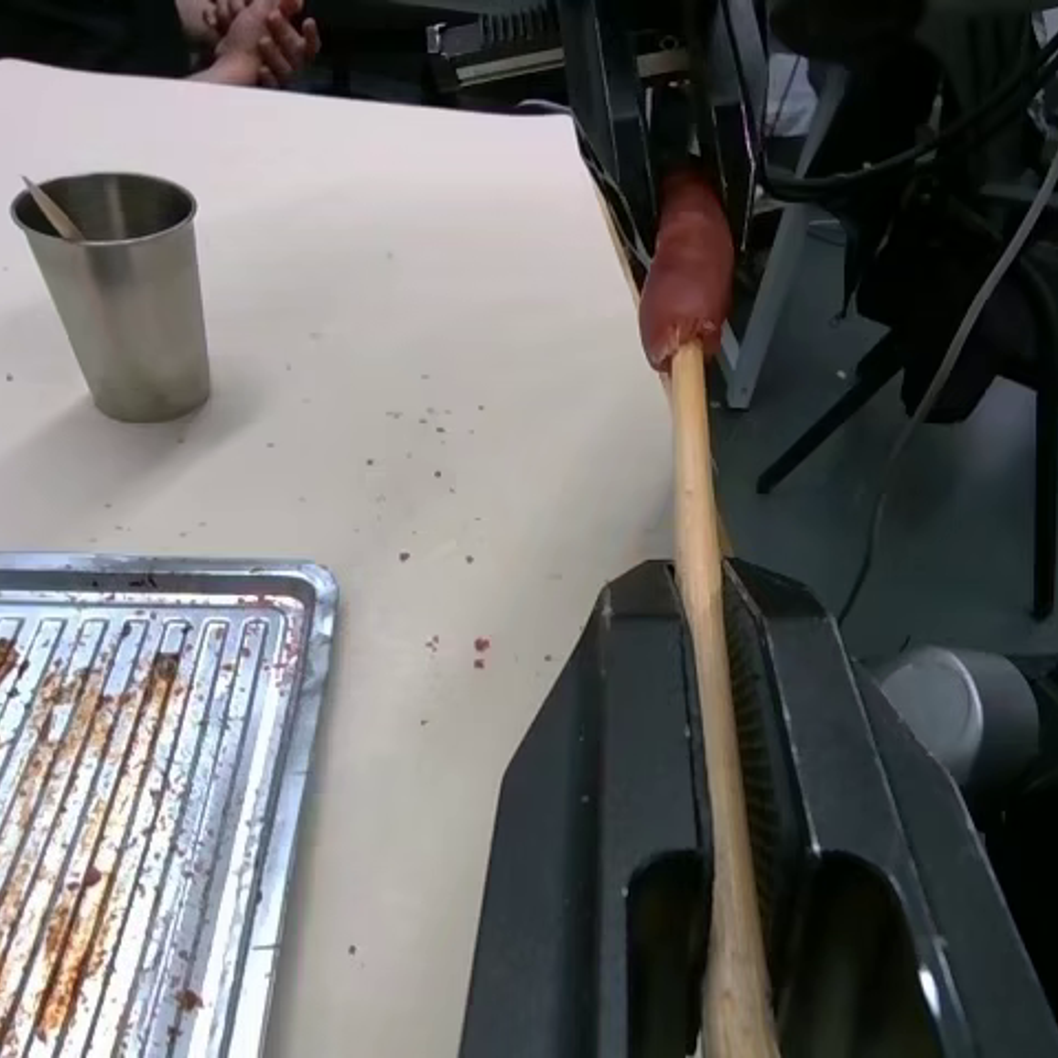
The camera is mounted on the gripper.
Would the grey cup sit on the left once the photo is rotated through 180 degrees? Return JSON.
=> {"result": "no"}
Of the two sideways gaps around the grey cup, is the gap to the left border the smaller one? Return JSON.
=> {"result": "yes"}
